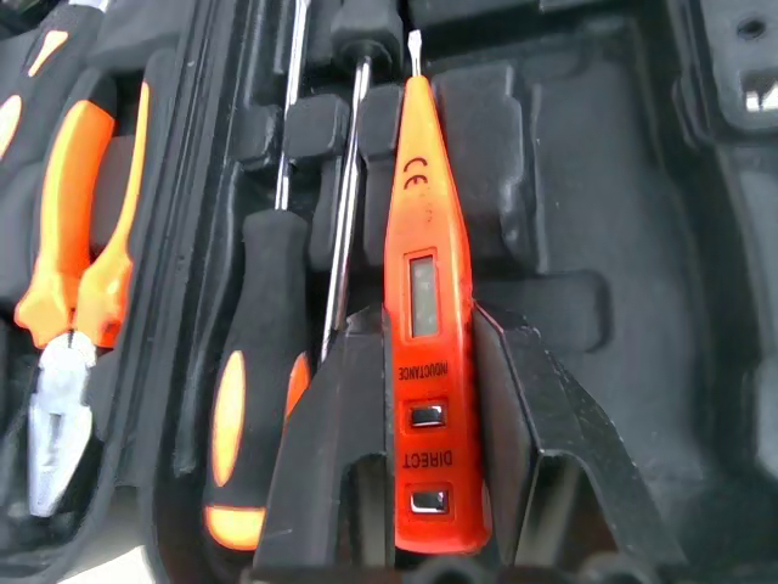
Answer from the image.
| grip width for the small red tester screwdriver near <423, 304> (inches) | 0.7 |
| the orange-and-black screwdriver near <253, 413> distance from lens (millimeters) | 110 |
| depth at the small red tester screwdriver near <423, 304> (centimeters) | 9.4 |
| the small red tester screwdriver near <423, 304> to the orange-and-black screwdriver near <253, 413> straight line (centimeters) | 4.8 |
